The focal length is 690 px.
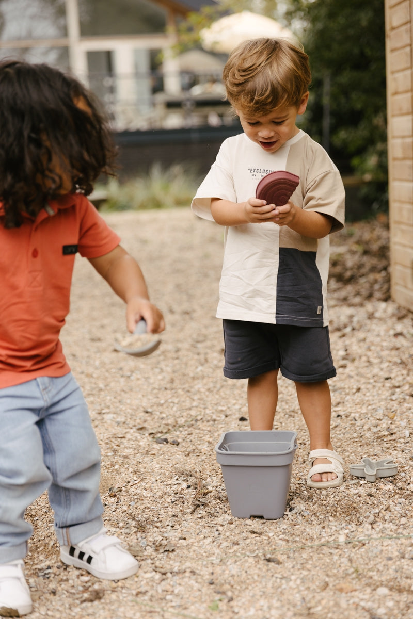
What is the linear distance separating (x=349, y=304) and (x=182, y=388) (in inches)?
79.8

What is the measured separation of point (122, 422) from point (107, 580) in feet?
4.47

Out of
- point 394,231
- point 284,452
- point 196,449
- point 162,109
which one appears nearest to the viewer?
point 284,452

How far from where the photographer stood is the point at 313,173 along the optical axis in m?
2.37

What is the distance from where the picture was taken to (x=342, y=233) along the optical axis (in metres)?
8.51

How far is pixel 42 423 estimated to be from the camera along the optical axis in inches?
76.7

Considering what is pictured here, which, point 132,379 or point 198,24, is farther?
point 198,24

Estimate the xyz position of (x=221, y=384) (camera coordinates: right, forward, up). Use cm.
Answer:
(9, 388, -42)

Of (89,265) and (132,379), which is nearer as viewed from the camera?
(132,379)

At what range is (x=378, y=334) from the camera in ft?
14.8

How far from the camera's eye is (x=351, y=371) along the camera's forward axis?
12.8 ft

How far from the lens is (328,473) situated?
2527mm

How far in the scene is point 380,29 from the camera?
8219mm

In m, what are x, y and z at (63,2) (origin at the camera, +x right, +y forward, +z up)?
(-3.53, 16.92, 7.56)

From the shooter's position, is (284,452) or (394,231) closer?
(284,452)

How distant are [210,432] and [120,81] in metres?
15.0

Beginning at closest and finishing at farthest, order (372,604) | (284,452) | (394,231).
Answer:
(372,604) → (284,452) → (394,231)

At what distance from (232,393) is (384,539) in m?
1.63

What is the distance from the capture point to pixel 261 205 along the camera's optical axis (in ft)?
7.00

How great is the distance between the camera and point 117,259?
6.78 feet

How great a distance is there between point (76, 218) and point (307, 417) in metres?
1.21

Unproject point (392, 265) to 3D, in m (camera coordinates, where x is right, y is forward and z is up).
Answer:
(1.39, 5.15, 0.33)

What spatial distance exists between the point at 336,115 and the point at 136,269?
8869 millimetres
